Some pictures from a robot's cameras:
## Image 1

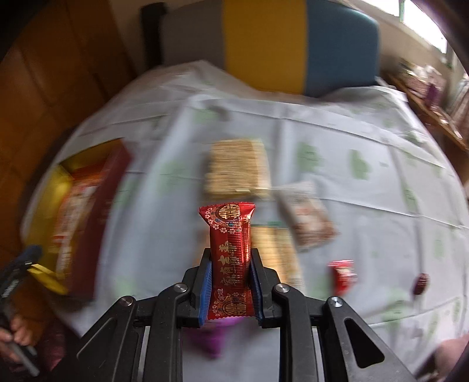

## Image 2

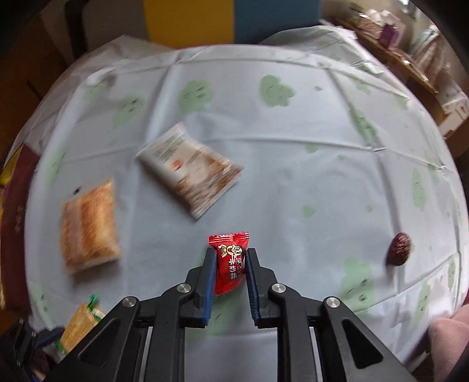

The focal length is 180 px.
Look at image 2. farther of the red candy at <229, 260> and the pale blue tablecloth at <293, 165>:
The pale blue tablecloth.
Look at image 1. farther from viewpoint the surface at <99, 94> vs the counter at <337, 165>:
The surface at <99, 94>.
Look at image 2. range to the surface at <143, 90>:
194 mm.
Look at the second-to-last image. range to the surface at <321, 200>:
225 mm.
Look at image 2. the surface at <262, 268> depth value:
94 mm.
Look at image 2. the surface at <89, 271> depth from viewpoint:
124 mm.
